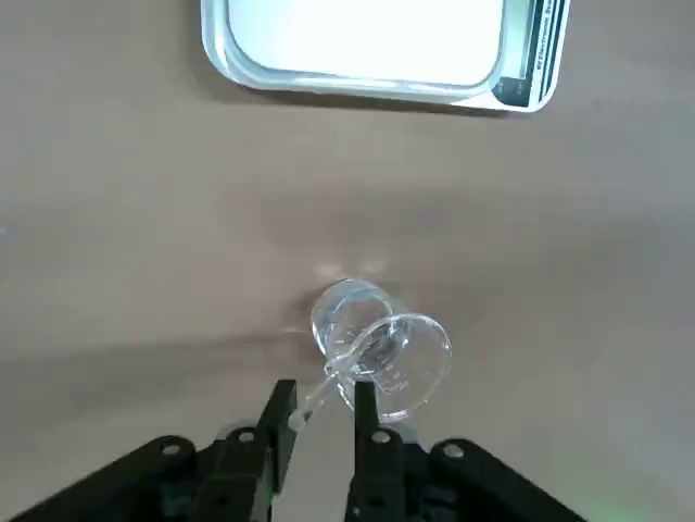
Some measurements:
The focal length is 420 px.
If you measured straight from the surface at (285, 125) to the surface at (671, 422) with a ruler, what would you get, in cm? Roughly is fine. 47 cm
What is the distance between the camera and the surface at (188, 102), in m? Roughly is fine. 0.21 m
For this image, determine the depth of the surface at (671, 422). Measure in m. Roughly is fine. 0.42 m
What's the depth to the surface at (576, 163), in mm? 299 mm
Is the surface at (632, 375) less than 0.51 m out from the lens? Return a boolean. True
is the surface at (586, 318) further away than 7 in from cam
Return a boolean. True
